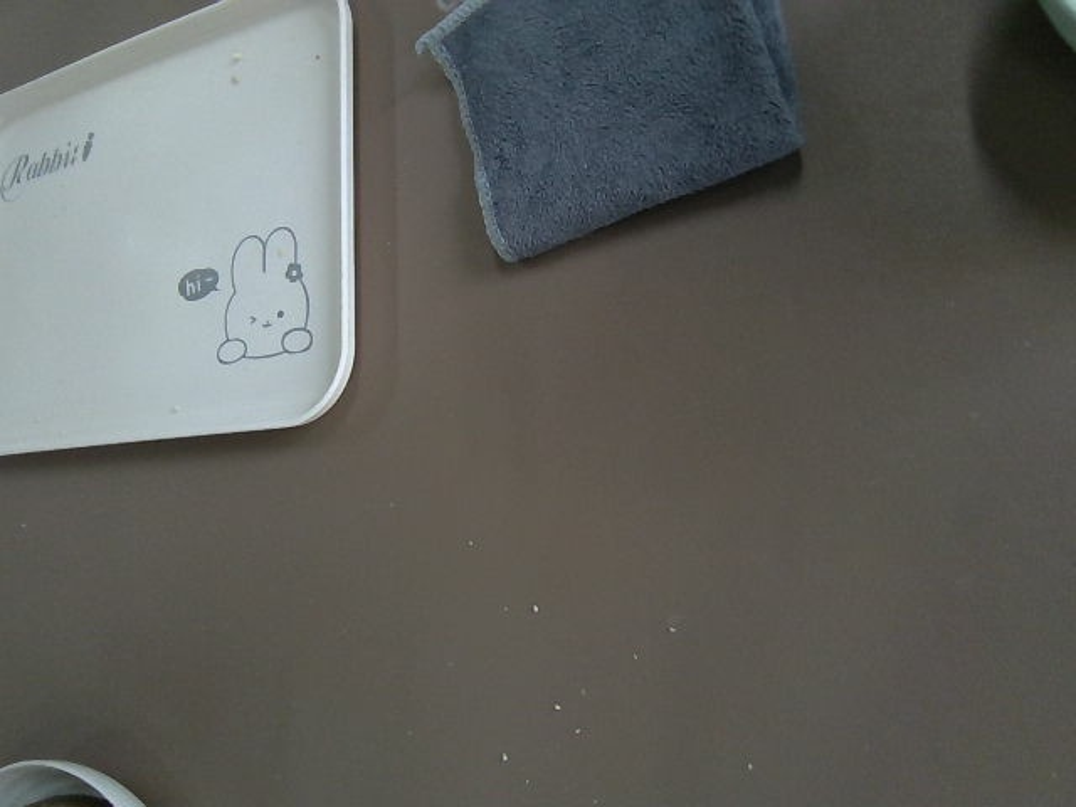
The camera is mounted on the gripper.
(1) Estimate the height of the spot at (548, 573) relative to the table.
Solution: Its height is 0.0 cm.
